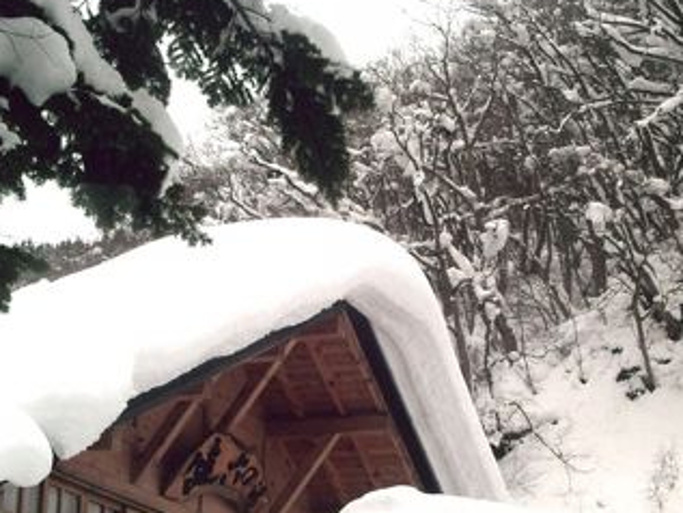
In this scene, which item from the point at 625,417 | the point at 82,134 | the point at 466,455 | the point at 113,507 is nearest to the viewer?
the point at 82,134

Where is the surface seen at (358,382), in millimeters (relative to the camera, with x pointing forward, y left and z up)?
(9434, -193, -1420)

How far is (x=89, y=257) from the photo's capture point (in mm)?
28221

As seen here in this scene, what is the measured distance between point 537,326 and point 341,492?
598 inches

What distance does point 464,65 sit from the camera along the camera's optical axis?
80.6ft

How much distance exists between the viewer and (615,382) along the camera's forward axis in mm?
19422

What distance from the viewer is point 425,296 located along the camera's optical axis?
9.33 m

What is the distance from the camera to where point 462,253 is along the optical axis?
21107 mm

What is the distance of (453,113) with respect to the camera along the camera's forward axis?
72.8 ft

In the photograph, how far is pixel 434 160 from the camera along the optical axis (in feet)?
72.2

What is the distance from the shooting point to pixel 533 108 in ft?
76.3

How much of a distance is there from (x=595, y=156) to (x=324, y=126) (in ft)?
54.7

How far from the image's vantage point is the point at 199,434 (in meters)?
9.23

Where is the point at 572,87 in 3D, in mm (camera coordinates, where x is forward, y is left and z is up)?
(21981, -6052, 4446)

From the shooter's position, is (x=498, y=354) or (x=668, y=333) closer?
(x=668, y=333)

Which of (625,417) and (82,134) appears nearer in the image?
(82,134)

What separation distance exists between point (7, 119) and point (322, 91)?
5.43 feet

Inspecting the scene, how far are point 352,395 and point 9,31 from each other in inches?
266

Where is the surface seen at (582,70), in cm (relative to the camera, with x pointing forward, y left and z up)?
(2240, -646, 499)

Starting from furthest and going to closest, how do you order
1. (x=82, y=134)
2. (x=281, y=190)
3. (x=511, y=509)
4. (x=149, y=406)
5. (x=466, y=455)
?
(x=281, y=190) → (x=466, y=455) → (x=149, y=406) → (x=511, y=509) → (x=82, y=134)

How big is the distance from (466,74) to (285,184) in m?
7.32

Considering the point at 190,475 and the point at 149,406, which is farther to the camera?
the point at 190,475

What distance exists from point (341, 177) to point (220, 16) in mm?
1134
